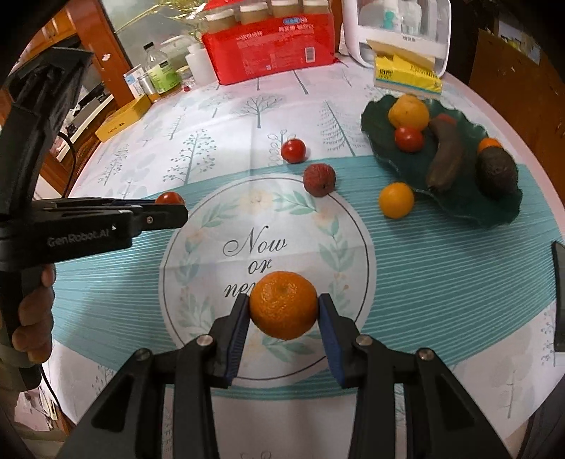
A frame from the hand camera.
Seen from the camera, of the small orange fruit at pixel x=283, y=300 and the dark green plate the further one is the dark green plate.
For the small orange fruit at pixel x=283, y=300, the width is 35 mm.
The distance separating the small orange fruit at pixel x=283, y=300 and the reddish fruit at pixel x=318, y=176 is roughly 122 mm.
